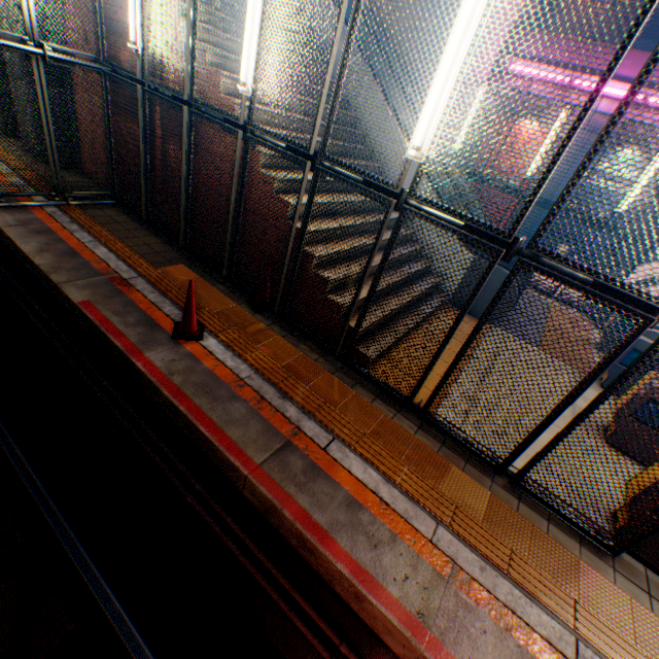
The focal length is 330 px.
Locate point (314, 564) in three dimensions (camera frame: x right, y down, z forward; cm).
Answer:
(-14, 219, 307)

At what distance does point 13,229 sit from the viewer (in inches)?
218

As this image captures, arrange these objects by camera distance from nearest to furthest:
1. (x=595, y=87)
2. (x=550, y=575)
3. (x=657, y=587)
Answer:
(x=595, y=87) → (x=550, y=575) → (x=657, y=587)

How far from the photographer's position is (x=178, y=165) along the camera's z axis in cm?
568

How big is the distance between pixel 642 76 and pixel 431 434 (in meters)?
3.92

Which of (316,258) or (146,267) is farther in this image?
(146,267)

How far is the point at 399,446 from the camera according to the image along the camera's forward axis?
4082mm

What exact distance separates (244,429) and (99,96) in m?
7.16

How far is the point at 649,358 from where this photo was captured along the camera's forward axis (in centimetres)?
288

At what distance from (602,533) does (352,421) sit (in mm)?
3067

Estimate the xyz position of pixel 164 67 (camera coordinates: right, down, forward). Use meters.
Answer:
(-2.57, -4.08, 5.12)

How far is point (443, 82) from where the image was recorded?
9.79ft

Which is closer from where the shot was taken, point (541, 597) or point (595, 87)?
point (595, 87)

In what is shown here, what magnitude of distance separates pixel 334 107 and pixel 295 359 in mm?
3222

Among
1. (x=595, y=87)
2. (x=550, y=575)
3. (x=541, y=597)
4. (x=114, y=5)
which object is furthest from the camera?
(x=114, y=5)

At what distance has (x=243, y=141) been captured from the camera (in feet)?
16.5

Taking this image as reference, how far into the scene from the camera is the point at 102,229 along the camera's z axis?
249 inches

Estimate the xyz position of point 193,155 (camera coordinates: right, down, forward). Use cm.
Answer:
(-225, -286, 543)

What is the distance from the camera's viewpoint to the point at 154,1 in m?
4.80

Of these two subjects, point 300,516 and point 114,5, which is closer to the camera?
point 300,516

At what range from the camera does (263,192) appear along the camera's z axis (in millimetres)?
4781

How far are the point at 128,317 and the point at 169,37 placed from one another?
418 cm

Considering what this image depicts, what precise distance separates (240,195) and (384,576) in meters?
5.10
